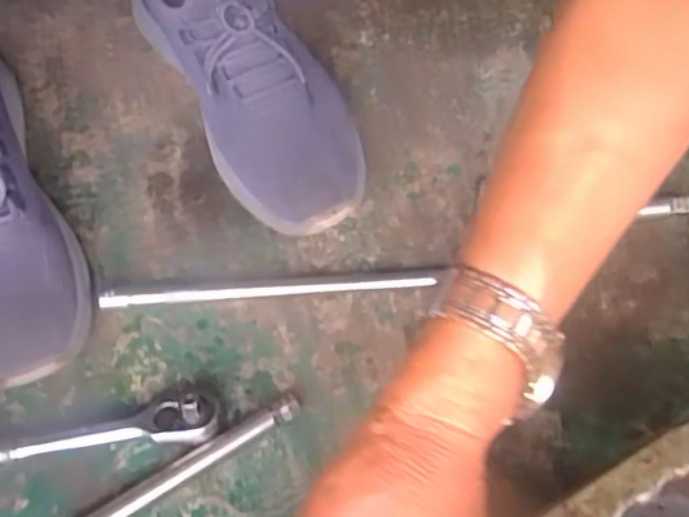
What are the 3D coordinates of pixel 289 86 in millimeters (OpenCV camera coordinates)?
(-37, -118, 504)

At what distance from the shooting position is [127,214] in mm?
528

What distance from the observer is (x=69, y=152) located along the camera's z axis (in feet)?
1.795

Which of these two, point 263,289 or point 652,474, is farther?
point 263,289

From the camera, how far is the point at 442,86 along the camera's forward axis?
22.59 inches

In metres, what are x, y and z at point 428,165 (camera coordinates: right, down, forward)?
(0.063, -0.070, 0.546)

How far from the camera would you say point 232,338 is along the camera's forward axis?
1.610 ft

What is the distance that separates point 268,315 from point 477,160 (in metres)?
0.194

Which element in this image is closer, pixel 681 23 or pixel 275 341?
pixel 681 23

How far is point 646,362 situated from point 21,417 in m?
0.404

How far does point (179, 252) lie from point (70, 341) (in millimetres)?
95

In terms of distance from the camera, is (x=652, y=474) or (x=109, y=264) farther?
(x=109, y=264)

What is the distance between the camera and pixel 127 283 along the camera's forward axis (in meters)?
0.506

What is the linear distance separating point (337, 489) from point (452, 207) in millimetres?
326

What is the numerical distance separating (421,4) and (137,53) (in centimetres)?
23.3

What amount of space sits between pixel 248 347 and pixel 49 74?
27.1 cm

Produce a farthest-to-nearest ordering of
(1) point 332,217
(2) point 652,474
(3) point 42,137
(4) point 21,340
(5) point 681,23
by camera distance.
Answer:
1. (3) point 42,137
2. (1) point 332,217
3. (4) point 21,340
4. (2) point 652,474
5. (5) point 681,23

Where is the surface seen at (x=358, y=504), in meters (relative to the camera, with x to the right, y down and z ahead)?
(0.005, 0.077, 0.232)

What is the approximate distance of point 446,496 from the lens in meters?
0.237

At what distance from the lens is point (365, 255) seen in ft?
1.700

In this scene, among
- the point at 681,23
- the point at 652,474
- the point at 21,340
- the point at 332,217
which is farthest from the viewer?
the point at 332,217

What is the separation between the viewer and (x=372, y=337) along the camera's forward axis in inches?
19.35

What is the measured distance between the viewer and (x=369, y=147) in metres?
0.553
